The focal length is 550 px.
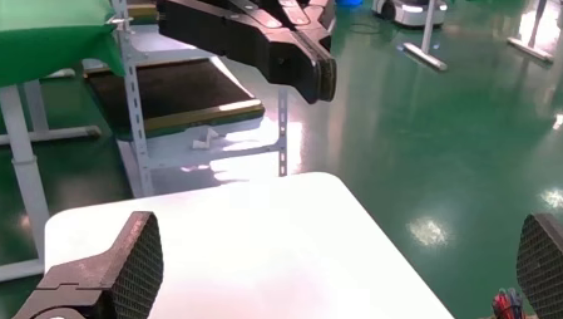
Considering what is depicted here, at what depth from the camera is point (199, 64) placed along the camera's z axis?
2123mm

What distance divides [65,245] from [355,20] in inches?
142.78

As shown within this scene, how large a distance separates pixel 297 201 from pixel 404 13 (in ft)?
10.684

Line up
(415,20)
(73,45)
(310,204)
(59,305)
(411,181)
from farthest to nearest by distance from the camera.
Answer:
(415,20) → (411,181) → (73,45) → (310,204) → (59,305)

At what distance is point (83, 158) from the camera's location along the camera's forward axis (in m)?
2.394

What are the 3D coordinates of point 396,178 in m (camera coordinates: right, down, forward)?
(0.475, 0.082, 2.234)

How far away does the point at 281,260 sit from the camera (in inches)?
34.66

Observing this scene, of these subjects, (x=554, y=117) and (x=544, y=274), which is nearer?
(x=544, y=274)

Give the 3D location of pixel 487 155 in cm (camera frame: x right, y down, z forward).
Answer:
(91.5, -1.8, 240.1)

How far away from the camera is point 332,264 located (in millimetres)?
867

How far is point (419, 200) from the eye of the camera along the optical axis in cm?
210.2

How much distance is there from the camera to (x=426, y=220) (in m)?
1.985

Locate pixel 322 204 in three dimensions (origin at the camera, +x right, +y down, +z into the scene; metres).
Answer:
(0.077, 0.084, 1.015)

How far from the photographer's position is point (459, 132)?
259.2cm

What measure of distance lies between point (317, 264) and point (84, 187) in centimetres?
156.7

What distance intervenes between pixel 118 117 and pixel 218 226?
0.793m

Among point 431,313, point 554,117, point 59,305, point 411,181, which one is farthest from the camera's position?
point 554,117

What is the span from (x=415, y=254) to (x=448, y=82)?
5.240 feet

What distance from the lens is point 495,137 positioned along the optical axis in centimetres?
254.5

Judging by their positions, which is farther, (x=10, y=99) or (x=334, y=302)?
(x=10, y=99)

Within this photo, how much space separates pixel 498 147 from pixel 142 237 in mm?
2546

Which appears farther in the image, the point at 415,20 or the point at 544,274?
the point at 415,20

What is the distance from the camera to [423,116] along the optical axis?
2.738 meters
